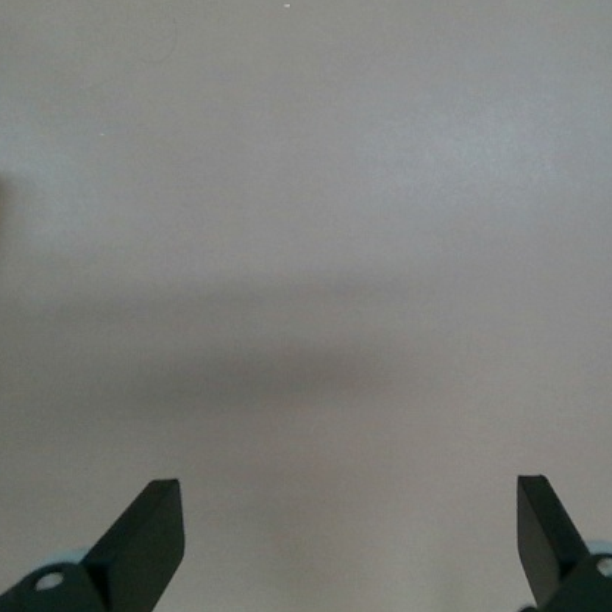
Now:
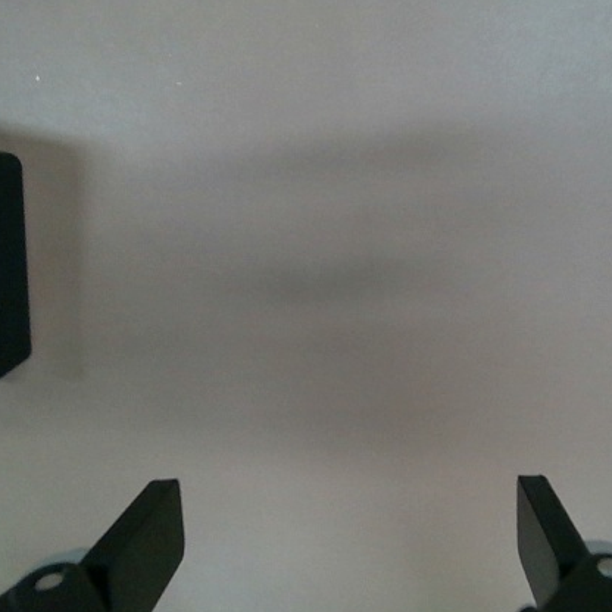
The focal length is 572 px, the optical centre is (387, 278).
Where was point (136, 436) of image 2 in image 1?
[20, 451]
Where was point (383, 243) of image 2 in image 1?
[263, 267]
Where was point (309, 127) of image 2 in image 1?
[208, 173]
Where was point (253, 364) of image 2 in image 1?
[144, 374]
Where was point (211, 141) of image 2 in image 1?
[124, 180]
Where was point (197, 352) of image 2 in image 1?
[92, 364]
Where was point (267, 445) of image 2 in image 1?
[150, 452]
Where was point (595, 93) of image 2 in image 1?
[420, 158]
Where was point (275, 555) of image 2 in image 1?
hidden
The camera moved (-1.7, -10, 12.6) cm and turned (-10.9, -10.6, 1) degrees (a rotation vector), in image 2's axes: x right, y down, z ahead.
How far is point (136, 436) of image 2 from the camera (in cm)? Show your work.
Match in image 1: (20, 451)
Lens distortion: small
With the camera's turn undone = (20, 451) rotated by (10.9, 10.6, -1) degrees = (167, 332)
Parallax in y = 332 − 436 = -104 px
Pixels from centre = 332 − 278 = 54 px
Depth = (focal length × move down − pixels from centre × move ahead) / parallax = (572 × (-10) − 54 × 12.6) / (-104) = (-5720 − 680.4) / (-104) = -6400.4 / (-104) = 61.5 cm
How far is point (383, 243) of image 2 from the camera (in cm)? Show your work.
Match in image 1: (263, 267)
Lens distortion: small
With the camera's turn undone = (263, 267) rotated by (10.9, 10.6, -1) degrees = (368, 159)
Parallax in y = 159 − 243 = -84 px
Pixels from centre = 159 − 278 = -119 px
Depth = (focal length × move down − pixels from centre × move ahead) / parallax = (572 × (-10) − (-119) × 12.6) / (-84) = (-5720 − (-1499.4)) / (-84) = -4220.6 / (-84) = 50.2 cm
